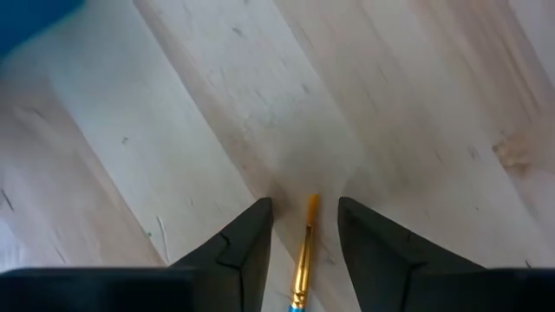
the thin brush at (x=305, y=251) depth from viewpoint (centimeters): 11.0
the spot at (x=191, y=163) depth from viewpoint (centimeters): 10.9
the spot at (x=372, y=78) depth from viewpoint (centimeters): 10.9
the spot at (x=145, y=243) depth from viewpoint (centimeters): 10.9
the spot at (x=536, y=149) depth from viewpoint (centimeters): 11.1
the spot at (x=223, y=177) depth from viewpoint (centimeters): 10.9
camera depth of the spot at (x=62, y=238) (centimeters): 10.9
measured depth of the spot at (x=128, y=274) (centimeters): 3.5
